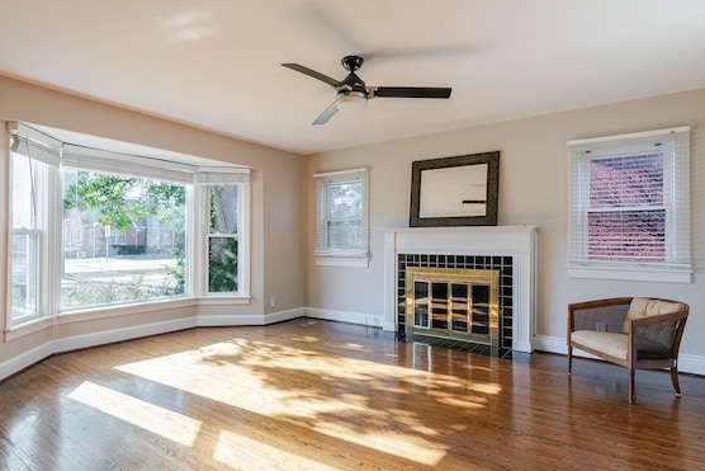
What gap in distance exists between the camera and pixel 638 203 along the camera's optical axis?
13.3 feet

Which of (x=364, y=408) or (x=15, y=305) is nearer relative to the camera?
(x=364, y=408)

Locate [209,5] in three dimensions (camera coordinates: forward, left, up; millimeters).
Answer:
(2332, 842, 1348)

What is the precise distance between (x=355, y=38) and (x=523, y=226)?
2.77m

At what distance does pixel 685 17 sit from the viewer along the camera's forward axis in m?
2.58

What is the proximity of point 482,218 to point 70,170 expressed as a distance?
468 centimetres

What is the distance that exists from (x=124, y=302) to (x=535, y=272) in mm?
4834

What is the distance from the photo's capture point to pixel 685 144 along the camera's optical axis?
383cm

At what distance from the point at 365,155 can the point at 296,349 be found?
9.51 feet

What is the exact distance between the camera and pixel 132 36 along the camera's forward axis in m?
2.64

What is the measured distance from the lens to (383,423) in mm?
2681

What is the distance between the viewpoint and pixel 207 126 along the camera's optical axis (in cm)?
478

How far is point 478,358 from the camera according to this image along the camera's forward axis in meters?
4.24

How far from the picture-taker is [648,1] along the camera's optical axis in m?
2.41

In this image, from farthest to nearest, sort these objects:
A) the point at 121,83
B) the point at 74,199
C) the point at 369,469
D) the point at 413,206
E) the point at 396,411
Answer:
the point at 413,206, the point at 74,199, the point at 121,83, the point at 396,411, the point at 369,469

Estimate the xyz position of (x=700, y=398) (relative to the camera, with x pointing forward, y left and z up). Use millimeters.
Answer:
(3244, -2697, -1263)

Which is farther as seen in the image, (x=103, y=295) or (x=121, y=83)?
(x=103, y=295)

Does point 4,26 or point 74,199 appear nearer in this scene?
point 4,26

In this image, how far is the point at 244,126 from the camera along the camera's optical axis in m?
4.79

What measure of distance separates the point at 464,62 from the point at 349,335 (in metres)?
3.39

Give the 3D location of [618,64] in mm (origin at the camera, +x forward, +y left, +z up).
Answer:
(3259, -2071, 1339)

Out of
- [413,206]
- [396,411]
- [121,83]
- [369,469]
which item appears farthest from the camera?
[413,206]

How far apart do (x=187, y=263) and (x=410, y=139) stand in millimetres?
3483
